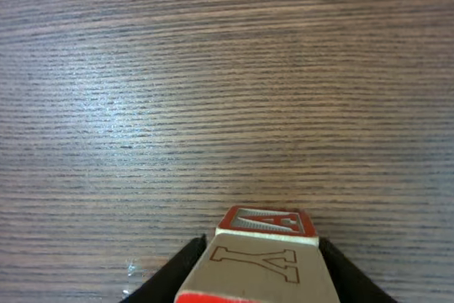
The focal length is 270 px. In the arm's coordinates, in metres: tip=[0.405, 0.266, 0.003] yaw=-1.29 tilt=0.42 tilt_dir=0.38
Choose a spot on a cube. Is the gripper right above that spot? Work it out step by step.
Cube: at (265, 222)
Where the gripper would land: (261, 237)
Error right in the image ≈ 0.002 m
Error up in the image ≈ 0.013 m
Image right, in the arm's axes = (cos(yaw), sin(yaw)) = (cos(-1.29), sin(-1.29)) = (0.277, -0.961)
Image up, in the arm's axes = (-sin(yaw), cos(yaw)) = (0.961, 0.277)
Move = error right · image right + error up · image up = 0.002 · (0.277, -0.961) + 0.013 · (0.961, 0.277) = (0.013, 0.002) m
Goal = tip + move = (0.405, 0.266) + (0.013, 0.002) = (0.418, 0.268) m
Distance to move = √(0.013² + 0.002²) = 0.013 m
Lined up (within 0.02 m)? 0.013 < 0.02, so yes
